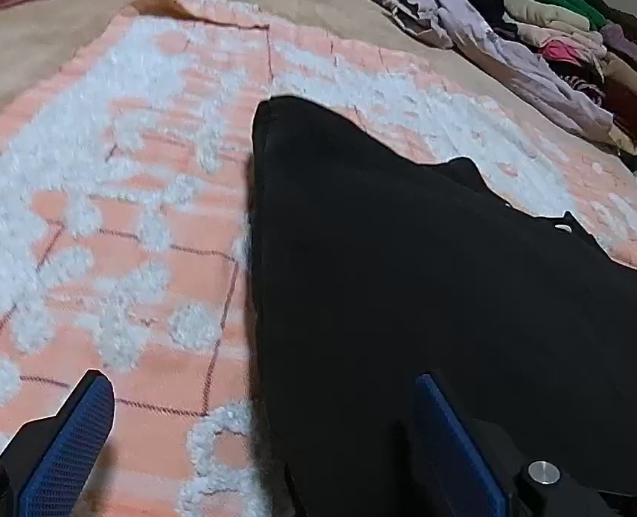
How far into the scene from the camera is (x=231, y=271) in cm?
19.4

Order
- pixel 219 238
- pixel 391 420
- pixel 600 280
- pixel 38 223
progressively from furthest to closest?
pixel 600 280 → pixel 219 238 → pixel 38 223 → pixel 391 420

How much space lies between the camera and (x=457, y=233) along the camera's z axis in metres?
0.229

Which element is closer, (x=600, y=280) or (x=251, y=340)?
(x=251, y=340)

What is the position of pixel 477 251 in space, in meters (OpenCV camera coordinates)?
(0.083, -0.004, 0.228)

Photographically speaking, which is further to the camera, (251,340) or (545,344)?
(545,344)

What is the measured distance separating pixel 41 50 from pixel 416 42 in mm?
656

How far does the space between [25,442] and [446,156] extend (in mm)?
376

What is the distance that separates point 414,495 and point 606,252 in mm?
385

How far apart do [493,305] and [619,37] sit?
6.294 feet

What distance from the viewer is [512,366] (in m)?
0.187

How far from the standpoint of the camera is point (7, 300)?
141 mm

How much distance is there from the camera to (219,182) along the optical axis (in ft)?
0.765

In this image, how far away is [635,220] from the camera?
0.561 metres

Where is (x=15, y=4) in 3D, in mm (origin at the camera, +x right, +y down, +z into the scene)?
(-310, -276, 353)

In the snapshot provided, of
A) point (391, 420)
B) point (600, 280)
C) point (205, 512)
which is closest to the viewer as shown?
point (205, 512)

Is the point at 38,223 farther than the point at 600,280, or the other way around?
the point at 600,280

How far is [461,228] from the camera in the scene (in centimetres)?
23.5

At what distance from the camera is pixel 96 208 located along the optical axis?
0.189 meters

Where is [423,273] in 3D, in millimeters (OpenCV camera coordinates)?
(46, 6, 200)

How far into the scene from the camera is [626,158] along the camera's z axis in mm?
1539

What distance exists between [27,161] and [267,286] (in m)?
0.139

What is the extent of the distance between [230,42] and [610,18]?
6.081 ft
